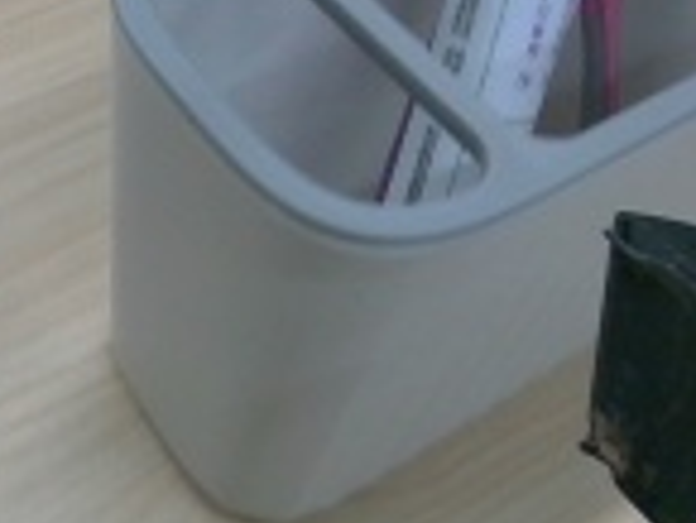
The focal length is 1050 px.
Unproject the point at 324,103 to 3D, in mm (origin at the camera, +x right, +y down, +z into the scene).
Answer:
(-5, -32, 213)

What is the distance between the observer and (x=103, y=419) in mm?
238

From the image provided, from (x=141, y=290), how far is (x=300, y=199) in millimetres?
74

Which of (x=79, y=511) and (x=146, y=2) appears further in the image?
(x=79, y=511)

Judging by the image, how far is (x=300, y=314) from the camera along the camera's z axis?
16.3 cm

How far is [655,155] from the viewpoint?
0.17m

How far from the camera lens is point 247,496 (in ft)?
0.73

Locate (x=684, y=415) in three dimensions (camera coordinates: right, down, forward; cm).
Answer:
(2.7, 1.2, 9.1)

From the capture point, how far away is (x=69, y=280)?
0.26m

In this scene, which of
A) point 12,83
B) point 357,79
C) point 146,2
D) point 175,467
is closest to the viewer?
point 146,2

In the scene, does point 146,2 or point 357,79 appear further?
point 357,79

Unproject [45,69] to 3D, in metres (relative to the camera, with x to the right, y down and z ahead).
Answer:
(-0.091, -0.058, 0.302)

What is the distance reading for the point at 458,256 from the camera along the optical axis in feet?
0.52

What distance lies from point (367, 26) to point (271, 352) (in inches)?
2.20

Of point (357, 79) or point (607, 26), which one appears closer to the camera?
point (357, 79)

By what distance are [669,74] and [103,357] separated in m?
0.14

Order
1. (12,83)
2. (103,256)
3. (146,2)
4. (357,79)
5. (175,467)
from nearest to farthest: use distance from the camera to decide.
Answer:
1. (146,2)
2. (357,79)
3. (175,467)
4. (103,256)
5. (12,83)

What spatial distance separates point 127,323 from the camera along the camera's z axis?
0.22m

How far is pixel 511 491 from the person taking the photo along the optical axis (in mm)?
252

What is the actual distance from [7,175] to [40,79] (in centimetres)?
4.0

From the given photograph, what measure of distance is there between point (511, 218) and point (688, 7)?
9.2cm

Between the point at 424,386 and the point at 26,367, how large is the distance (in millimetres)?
97

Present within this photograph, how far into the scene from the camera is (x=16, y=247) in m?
0.26
